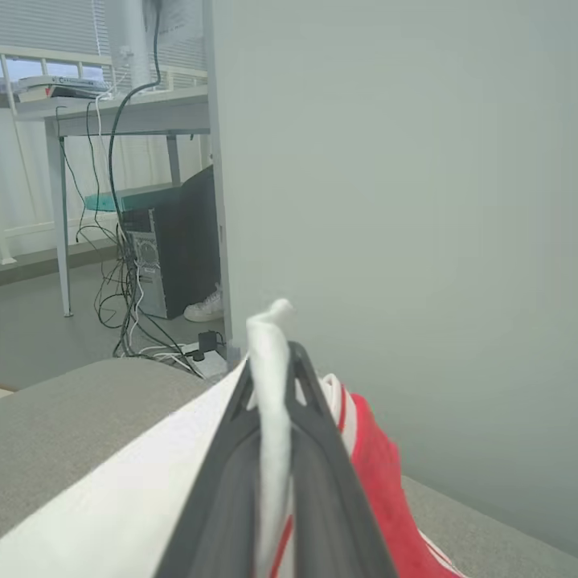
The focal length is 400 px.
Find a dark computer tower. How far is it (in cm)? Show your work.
Position in the image: (170, 218)
Opposite edges: (165, 187), (189, 304)
Span in the image = sqrt((189 - 165)^2 + (304 - 187)^2) = 119 px
Real span: about 39.6 cm
Depth = focal length * real span / span in the image = 400 * 39.6 / 119 = 133.1 cm
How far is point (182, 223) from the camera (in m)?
1.270
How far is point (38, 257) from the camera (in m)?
1.754
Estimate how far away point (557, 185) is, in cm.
42.3
